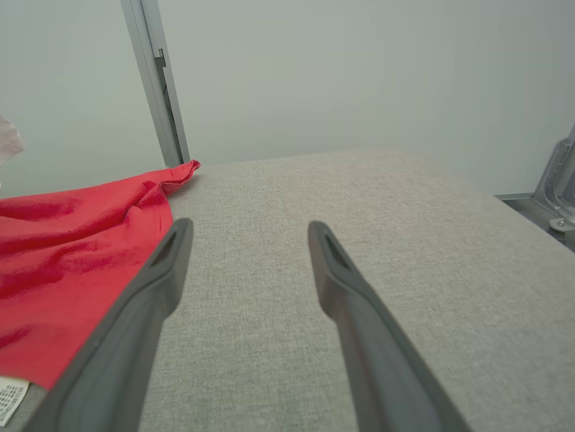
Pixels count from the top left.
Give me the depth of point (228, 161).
The depth is 711 millimeters.
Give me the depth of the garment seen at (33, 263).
The depth is 213 millimeters.
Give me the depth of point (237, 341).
The depth is 186 millimeters.
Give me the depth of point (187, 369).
The depth is 171 millimeters.
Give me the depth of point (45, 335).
The depth is 175 millimeters.
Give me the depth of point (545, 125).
The depth is 724 millimeters.
